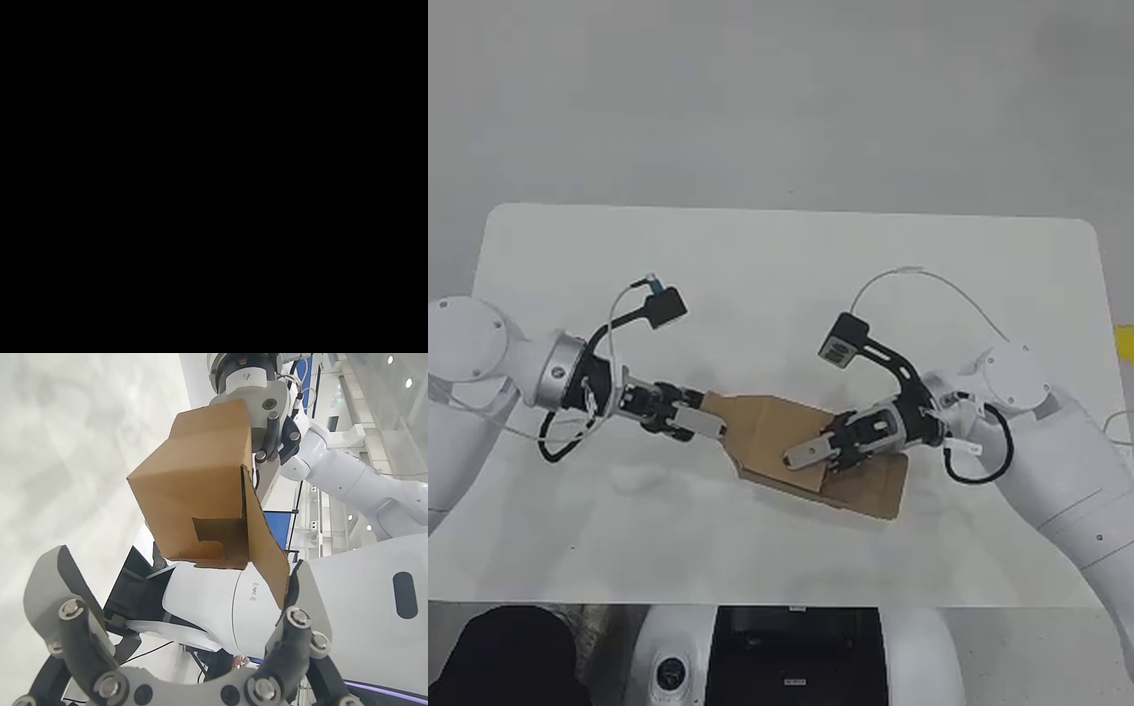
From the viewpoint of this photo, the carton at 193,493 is 138 mm away.
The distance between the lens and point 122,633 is 727 mm.
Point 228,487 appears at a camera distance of 132 mm.
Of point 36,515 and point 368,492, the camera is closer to point 36,515.
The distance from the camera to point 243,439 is 148 mm.
